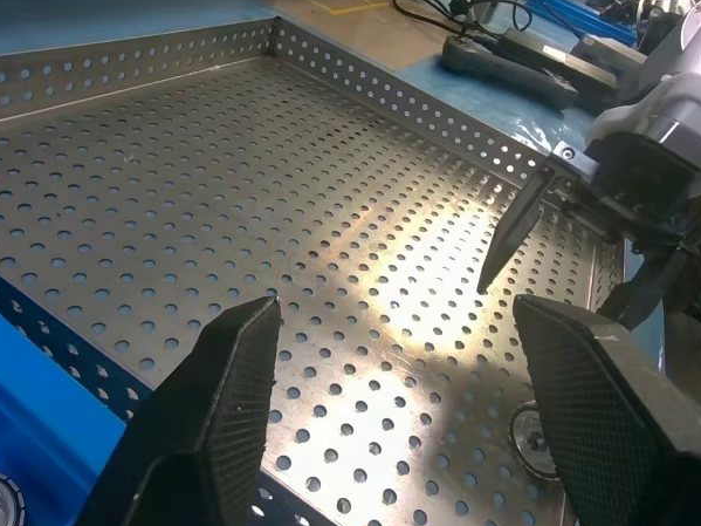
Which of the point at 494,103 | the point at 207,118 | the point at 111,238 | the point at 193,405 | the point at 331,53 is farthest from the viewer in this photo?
the point at 494,103

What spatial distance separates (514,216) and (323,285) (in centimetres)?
11.6

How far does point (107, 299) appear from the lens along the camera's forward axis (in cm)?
21.6

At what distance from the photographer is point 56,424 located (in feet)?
0.384

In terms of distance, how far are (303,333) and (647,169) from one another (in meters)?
0.185

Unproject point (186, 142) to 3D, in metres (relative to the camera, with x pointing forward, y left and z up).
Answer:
(0.333, 0.119, 0.088)

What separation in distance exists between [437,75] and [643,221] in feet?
1.563

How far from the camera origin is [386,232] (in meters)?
0.330

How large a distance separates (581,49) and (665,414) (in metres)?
0.949

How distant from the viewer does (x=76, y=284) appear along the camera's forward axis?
0.217 m

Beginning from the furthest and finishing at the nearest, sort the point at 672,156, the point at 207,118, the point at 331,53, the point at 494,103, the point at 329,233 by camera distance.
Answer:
the point at 494,103 → the point at 331,53 → the point at 207,118 → the point at 329,233 → the point at 672,156

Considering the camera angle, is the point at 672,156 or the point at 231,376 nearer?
the point at 231,376

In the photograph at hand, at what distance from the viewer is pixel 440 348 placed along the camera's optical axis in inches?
10.44

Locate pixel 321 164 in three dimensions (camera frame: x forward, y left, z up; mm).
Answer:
(371, 24, 79)

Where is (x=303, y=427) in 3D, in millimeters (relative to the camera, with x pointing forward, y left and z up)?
(204, 21, -74)

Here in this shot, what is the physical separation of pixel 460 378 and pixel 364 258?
0.098 metres

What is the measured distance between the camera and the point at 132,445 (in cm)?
6.0

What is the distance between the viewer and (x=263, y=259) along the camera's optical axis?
0.896 ft

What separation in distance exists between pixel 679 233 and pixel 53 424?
0.882 ft

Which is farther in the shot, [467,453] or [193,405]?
[467,453]

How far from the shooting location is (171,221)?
0.268 metres

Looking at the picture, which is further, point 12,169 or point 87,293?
point 12,169

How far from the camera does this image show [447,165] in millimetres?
443
